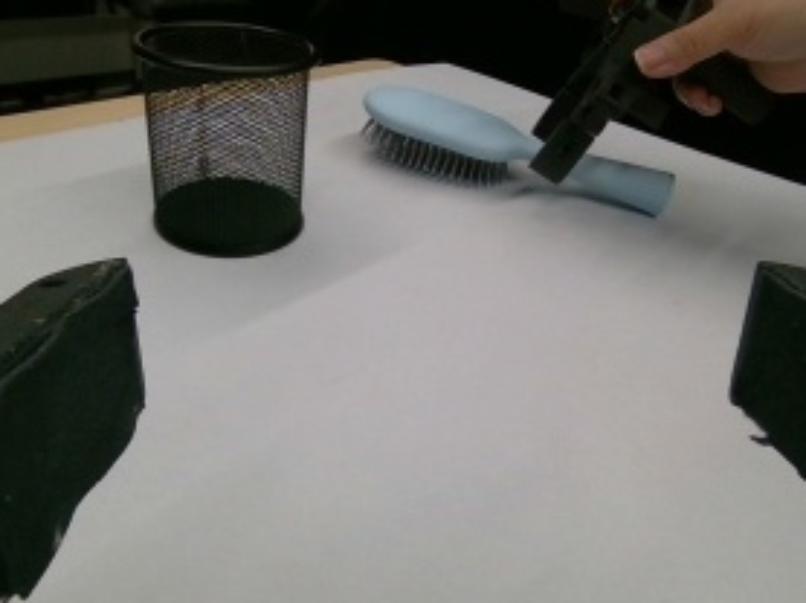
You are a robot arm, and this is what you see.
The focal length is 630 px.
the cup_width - 7.4 centimeters.
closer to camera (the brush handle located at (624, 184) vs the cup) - The cup.
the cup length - 12.8 centimeters.
